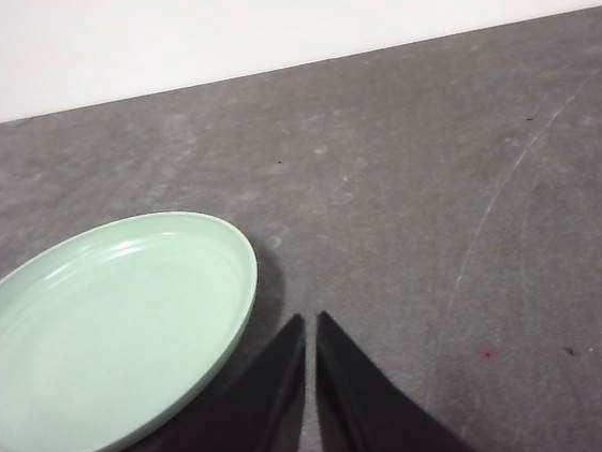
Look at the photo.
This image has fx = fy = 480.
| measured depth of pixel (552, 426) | 207 mm |
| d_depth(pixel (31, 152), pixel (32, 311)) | 287 mm |
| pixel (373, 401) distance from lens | 81 mm |
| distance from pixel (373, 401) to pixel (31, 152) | 665 mm |
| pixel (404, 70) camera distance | 592 mm |
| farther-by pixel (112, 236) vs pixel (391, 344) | 117 mm |
